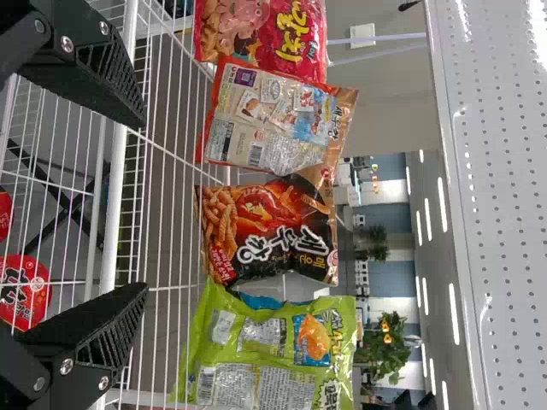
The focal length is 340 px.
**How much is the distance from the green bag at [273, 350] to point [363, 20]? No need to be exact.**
65 in

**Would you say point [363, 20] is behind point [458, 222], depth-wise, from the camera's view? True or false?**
True

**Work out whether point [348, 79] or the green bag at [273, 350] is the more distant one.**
Point [348, 79]

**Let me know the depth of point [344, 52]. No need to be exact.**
64 in

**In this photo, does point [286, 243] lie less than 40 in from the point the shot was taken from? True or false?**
True

